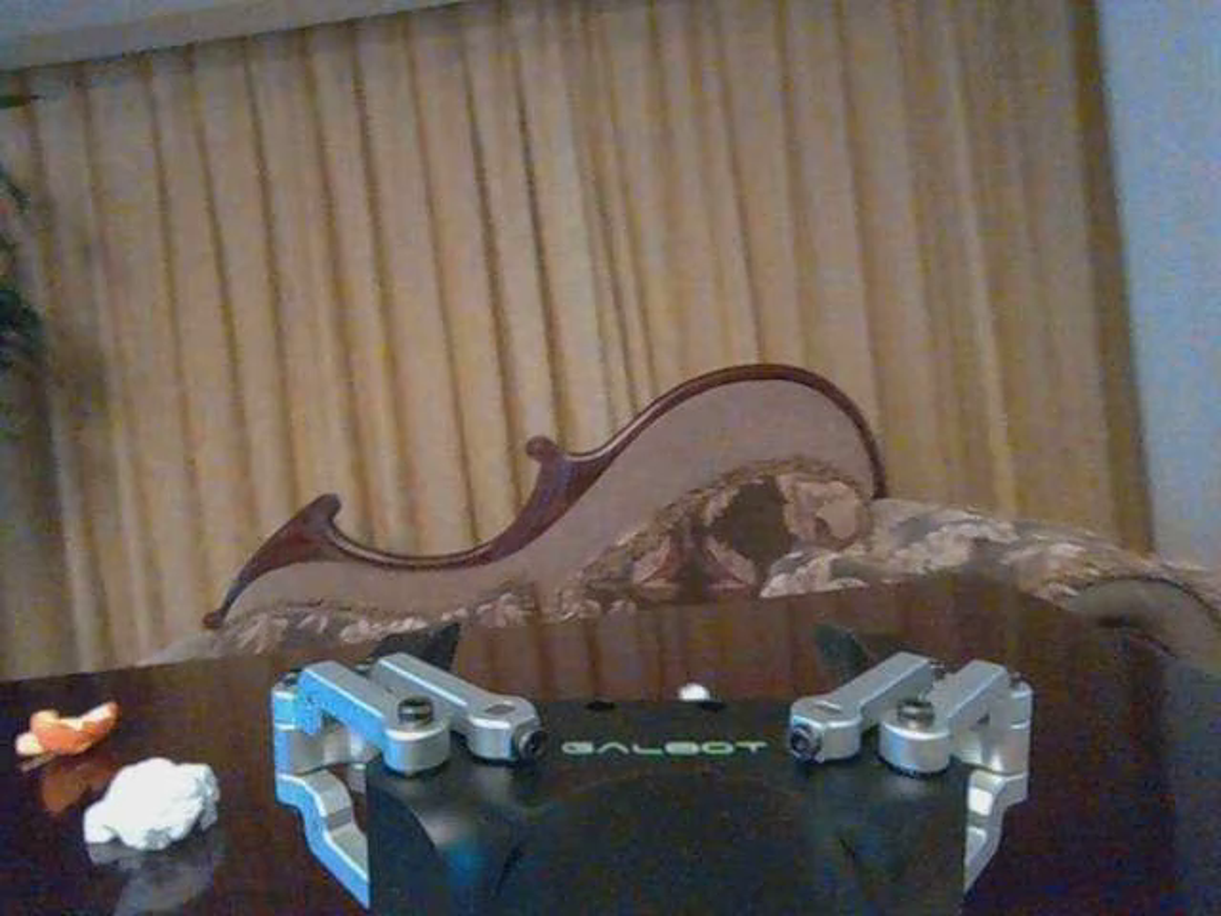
Edge to edge, how wide is the white scrap? Roughly is fine.
Answer:
43mm.
What is the true length of the white scrap, not its size in pixels? Roughly is fine.
Answer:
63mm.
Looking at this photo, what's the depth of the white scrap? Roughly is fine.
Answer:
336mm.
